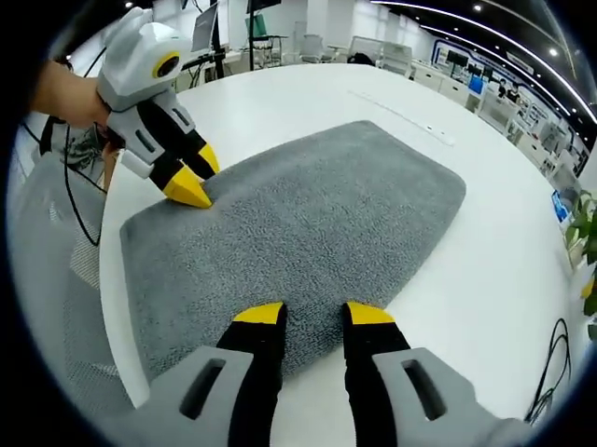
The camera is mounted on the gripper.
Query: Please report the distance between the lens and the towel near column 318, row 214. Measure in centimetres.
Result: 16.2 centimetres.
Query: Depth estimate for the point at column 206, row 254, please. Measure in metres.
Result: 0.137 metres.
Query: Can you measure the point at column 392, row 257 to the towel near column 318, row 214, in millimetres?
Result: 68 millimetres.
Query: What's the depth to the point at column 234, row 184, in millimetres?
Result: 185 millimetres.
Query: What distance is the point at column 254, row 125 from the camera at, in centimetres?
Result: 28.7 centimetres.
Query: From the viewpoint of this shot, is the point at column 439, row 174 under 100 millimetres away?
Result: No.
